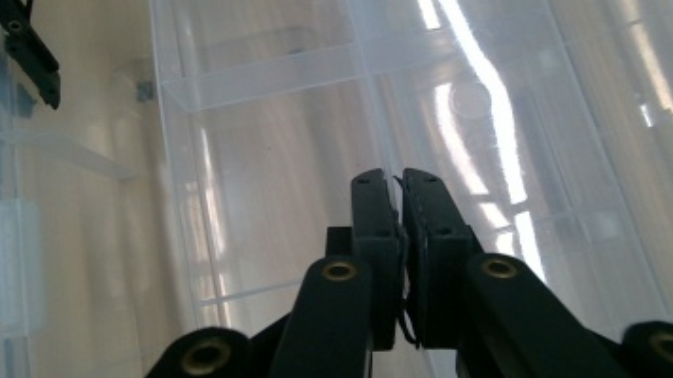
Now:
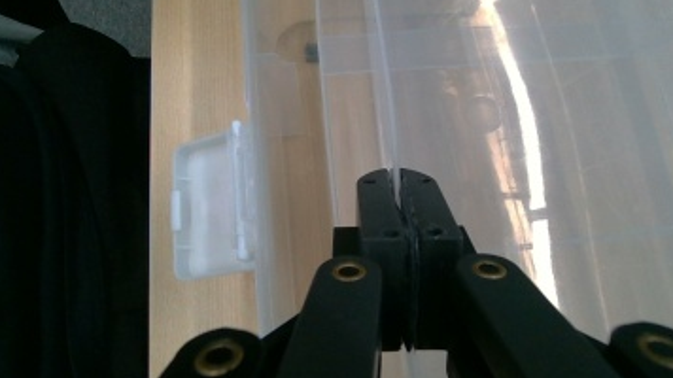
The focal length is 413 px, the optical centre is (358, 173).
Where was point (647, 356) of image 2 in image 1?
on the gripper
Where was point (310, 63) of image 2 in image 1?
[144, 102]
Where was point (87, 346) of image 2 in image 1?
out of view
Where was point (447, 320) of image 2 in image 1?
on the gripper
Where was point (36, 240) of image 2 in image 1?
out of view
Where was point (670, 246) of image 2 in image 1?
hidden
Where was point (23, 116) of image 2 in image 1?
out of view
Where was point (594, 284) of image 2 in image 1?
hidden
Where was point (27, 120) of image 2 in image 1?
out of view
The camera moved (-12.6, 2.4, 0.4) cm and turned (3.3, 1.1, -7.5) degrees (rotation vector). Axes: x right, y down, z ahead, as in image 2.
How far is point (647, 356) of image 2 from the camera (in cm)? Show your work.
Same point in image 1: it moves with the camera, so can't triangulate
Estimated depth ≈ 5.3 cm
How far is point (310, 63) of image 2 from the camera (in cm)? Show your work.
Same point in image 1: (144, 102)
Lens distortion: small
With the camera's turn undone = (144, 102) rotated by (-3.3, -1.1, 7.5) degrees = (146, 98)
Disparity in x = 146 - 310 = -164 px
Pixels from centre = 146 - 358 = -212 px
Depth = (focal length · move right - pixels from centre · move ahead) / disparity = (413 · (-12.6) - (-212) · 0.4) / (-164) = (-5203.8 - (-84.8)) / (-164) = -5119 / (-164) = 31.2 cm
